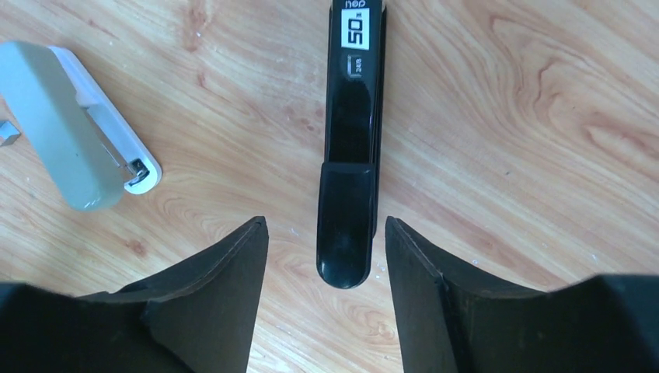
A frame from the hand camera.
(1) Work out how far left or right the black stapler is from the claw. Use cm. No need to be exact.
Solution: Right: 2 centimeters
